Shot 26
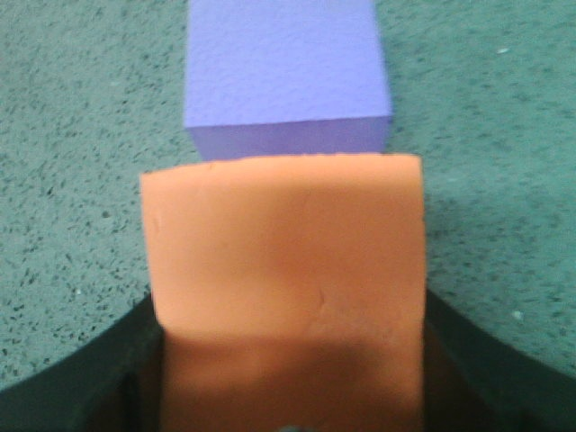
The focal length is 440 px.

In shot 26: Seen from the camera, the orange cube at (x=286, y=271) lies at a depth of 8.4 centimeters.
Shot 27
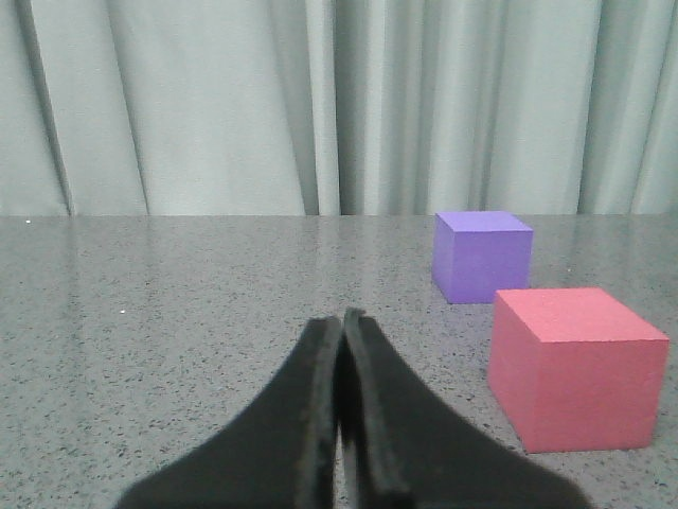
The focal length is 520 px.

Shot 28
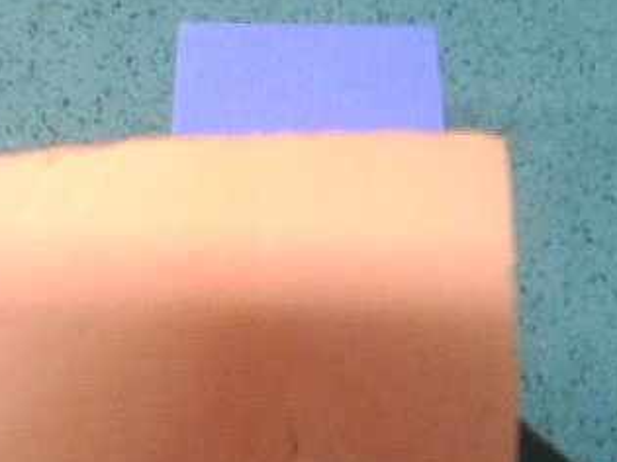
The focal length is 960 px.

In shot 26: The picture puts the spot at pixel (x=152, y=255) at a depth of 8.5 centimeters.
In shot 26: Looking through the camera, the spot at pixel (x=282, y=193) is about 8.4 centimeters away.
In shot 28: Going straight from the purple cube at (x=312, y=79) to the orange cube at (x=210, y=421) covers 14.5 centimeters.
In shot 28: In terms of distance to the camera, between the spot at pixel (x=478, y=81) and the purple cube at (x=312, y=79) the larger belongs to the spot at pixel (x=478, y=81).
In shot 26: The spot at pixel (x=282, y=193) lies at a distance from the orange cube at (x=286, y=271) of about 1.5 centimeters.
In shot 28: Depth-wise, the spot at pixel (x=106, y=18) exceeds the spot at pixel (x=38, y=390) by 21.9 centimeters.
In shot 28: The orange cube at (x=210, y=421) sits 8.4 centimeters from the camera.
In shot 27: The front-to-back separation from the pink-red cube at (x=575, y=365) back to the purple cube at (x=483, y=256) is 16.1 centimeters.
